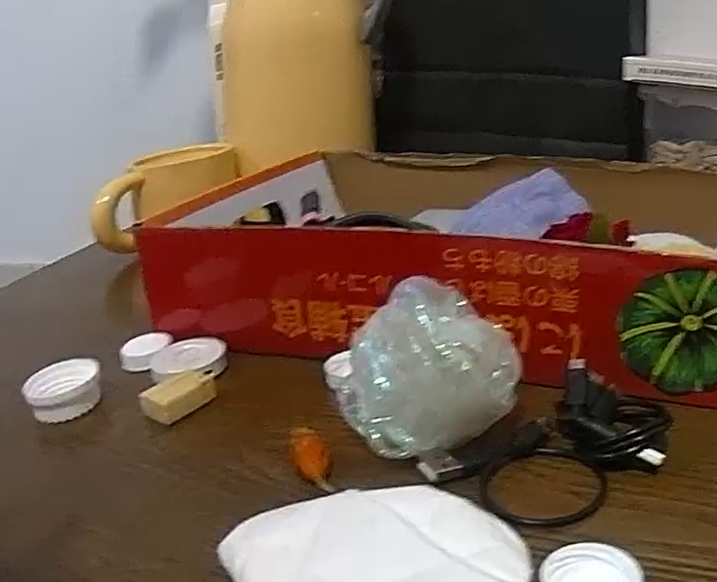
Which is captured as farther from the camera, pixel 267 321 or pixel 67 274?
pixel 67 274

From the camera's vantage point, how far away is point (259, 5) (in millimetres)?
606

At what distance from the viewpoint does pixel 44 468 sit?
29.9 cm

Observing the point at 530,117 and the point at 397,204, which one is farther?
the point at 530,117

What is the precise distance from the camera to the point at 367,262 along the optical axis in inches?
13.18

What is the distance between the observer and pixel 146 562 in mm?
233

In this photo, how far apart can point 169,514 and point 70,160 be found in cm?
104.1

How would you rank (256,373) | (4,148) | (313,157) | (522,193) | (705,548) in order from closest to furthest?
(705,548)
(256,373)
(522,193)
(313,157)
(4,148)

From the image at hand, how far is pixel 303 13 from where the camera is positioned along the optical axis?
1.978 feet

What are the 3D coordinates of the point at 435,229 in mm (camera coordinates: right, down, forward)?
(47, -38, 449)

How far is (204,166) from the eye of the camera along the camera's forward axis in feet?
1.974

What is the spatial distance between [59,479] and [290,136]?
407mm

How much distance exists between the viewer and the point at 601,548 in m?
0.201

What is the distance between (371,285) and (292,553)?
16.0 centimetres

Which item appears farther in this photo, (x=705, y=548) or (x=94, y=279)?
(x=94, y=279)

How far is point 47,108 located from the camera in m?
1.149

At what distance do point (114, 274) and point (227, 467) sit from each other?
34.0cm

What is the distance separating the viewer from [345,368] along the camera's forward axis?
34.1cm

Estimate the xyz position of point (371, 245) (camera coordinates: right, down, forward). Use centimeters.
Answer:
(0.5, -2.1, 33.1)

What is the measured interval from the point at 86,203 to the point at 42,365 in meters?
0.826

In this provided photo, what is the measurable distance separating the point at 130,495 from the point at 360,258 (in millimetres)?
146

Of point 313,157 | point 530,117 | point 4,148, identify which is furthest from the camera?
point 4,148

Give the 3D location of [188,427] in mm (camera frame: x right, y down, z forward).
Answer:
(-78, 59, 320)
